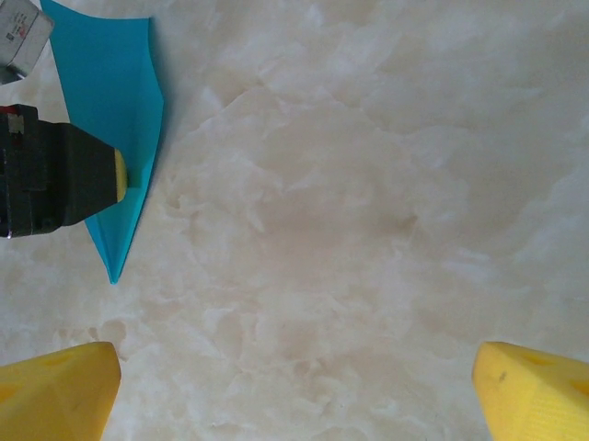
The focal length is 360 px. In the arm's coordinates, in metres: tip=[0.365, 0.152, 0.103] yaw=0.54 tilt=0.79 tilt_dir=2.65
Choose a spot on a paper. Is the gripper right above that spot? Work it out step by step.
Paper: at (103, 55)
Where the gripper would land: (384, 332)
Error right in the image ≈ -0.192 m
Error up in the image ≈ 0.198 m
Image right, in the arm's axes = (cos(yaw), sin(yaw)) = (cos(0.54), sin(0.54)) = (0.858, 0.514)
Image up, in the arm's axes = (-sin(yaw), cos(yaw)) = (-0.514, 0.858)
Move = error right × image right + error up × image up = -0.192 × (0.858, 0.514) + 0.198 × (-0.514, 0.858) = (-0.267, 0.071) m
Goal = tip + move = (0.365, 0.152) + (-0.267, 0.071) = (0.098, 0.223) m
Distance to move = √((-0.267)² + 0.071²) = 0.276 m
Lined up (within 0.02 m)? 0.276 ≥ 0.02, so no
